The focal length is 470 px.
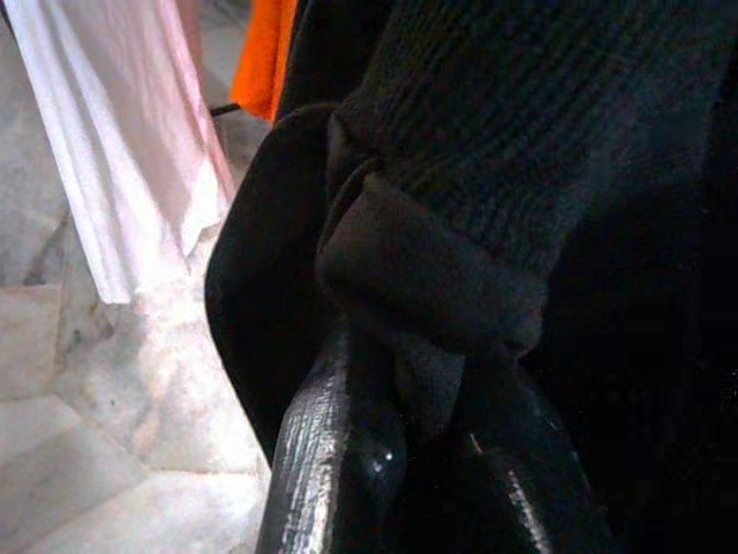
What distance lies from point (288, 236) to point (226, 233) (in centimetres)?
1.6

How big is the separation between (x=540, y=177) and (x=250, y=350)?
0.079 m

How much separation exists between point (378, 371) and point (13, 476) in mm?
831

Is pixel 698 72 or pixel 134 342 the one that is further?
pixel 134 342

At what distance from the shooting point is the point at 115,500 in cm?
66.6

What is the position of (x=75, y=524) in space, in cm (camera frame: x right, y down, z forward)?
(-41.2, 34.3, 64.4)

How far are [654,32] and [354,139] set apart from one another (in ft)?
0.123

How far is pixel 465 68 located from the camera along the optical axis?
53 millimetres

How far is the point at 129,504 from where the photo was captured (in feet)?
2.186

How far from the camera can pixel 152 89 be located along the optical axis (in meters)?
0.465

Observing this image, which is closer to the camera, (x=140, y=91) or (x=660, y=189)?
(x=660, y=189)

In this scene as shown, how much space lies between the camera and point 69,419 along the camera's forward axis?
703 mm

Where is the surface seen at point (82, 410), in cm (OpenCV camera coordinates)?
(-44.5, 20.3, 71.2)

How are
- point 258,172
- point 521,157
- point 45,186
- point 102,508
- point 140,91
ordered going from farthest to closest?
1. point 45,186
2. point 102,508
3. point 140,91
4. point 258,172
5. point 521,157

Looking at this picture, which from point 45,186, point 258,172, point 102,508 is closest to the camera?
point 258,172

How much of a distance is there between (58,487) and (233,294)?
2.477ft

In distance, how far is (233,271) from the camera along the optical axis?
10.4 cm

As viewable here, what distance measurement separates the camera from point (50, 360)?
0.735 meters

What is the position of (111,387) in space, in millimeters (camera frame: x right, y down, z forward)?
(-413, 173, 734)

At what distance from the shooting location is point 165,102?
0.493 m

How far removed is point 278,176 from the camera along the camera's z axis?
0.100 meters

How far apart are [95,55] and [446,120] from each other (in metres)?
0.427

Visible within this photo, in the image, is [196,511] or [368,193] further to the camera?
[196,511]
